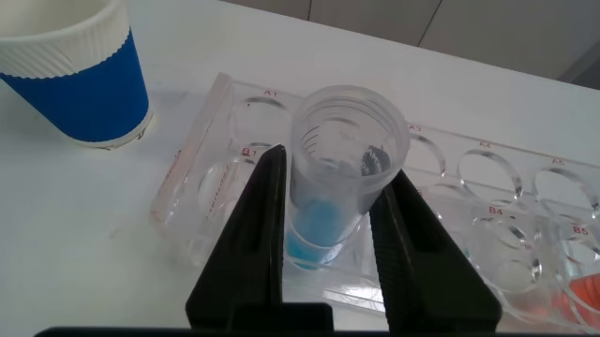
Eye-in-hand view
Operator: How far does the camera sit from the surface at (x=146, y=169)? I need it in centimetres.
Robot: 19.4 cm
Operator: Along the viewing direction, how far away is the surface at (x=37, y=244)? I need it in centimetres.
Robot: 16.5 cm
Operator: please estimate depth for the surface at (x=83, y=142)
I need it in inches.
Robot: 7.6 in
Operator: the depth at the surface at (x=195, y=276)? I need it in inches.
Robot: 6.5 in
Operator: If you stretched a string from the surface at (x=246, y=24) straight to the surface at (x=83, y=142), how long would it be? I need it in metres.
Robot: 0.170 m
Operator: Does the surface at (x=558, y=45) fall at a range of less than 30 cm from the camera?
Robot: no
